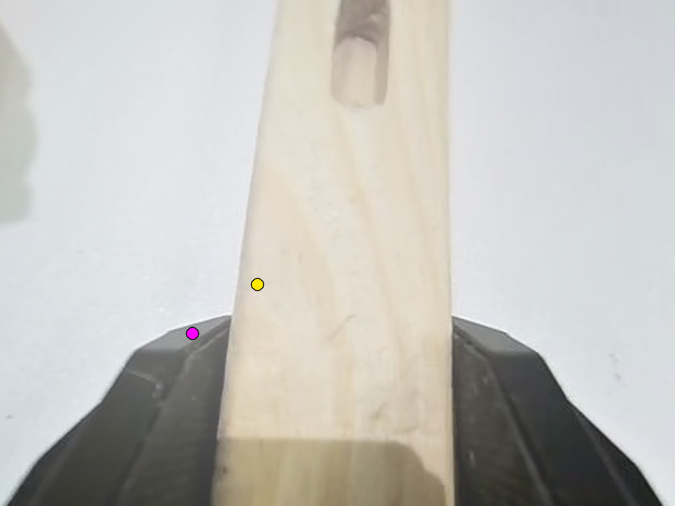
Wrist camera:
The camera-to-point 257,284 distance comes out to 82 mm.
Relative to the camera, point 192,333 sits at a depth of 80 mm.
